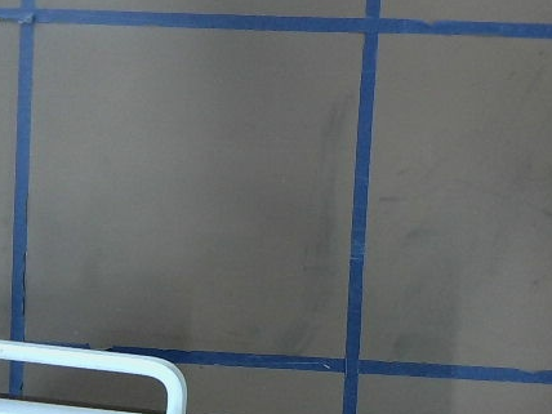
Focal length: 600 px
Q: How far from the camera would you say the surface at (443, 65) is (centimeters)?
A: ~42.1 cm.
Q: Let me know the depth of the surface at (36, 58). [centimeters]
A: ~43.4 cm.
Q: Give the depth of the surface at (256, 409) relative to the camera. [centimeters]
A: ~42.5 cm.
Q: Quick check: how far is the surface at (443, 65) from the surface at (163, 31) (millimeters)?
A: ~196 mm.
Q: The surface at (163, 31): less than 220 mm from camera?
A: No.
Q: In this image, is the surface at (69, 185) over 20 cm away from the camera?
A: Yes.
